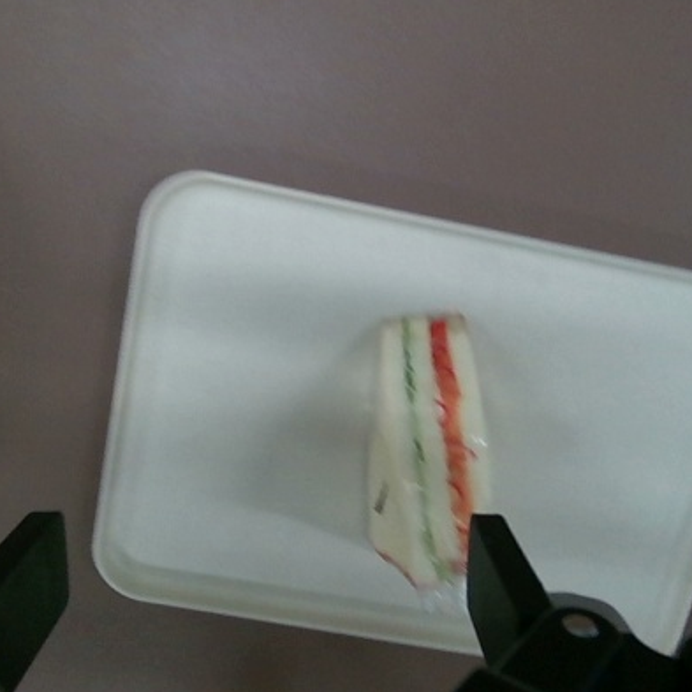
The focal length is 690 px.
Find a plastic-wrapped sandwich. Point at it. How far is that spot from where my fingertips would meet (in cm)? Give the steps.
Where the fingertips would meet: at (272, 522), depth ≈ 16.3 cm
Plastic-wrapped sandwich: at (430, 435), depth ≈ 36.4 cm
Forward = object depth − fingertip depth = 36.4 − 16.3 = 20.1 cm
Right of the fingertips ≈ 6.9 cm
Down from the fingertips ≈ 1.8 cm
Distance = √(forward² + right² + down²) = √(20.1² + 6.9² + 1.8²) = 21.3 cm
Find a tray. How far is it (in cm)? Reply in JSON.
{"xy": [625, 368], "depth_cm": 41.1}
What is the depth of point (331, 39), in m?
0.371
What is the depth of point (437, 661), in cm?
45.0
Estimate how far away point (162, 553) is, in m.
0.428
